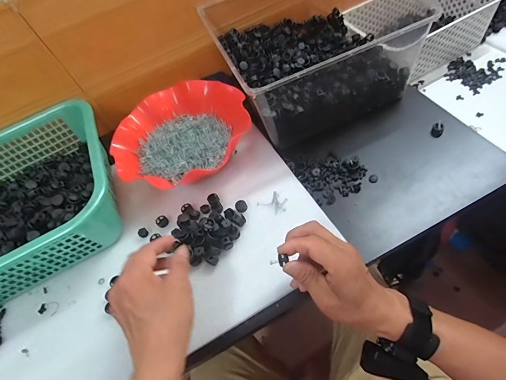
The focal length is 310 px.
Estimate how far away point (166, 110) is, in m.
0.51
